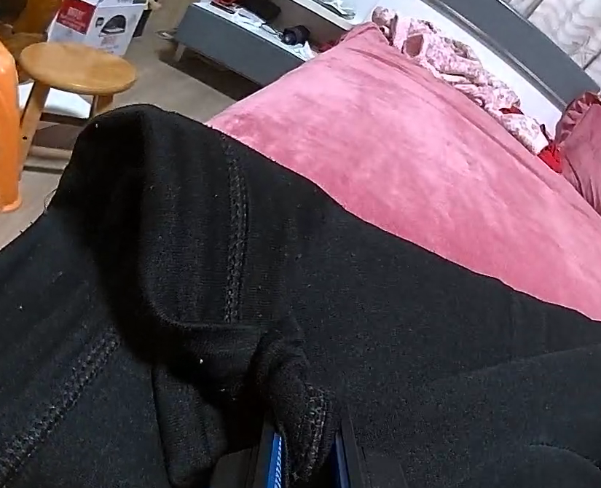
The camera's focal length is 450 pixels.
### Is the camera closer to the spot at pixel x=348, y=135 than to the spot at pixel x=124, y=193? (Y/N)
N

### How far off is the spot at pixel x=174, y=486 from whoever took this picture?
98 mm

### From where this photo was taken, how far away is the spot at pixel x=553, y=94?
1524 mm

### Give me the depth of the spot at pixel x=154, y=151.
132 mm

